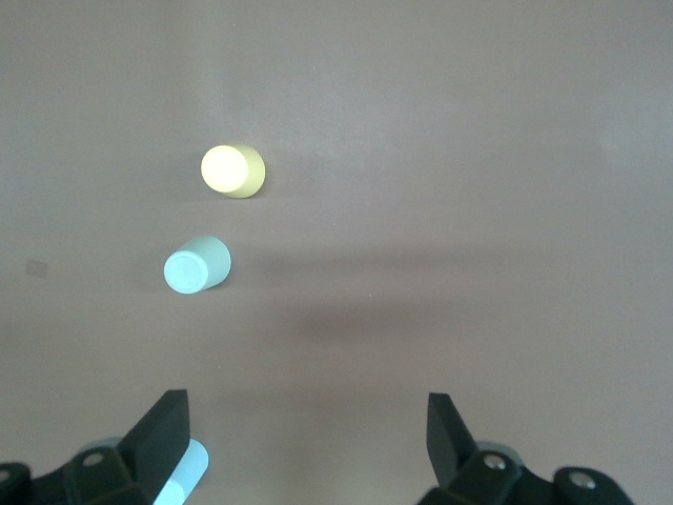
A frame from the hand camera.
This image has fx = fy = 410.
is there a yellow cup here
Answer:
Yes.
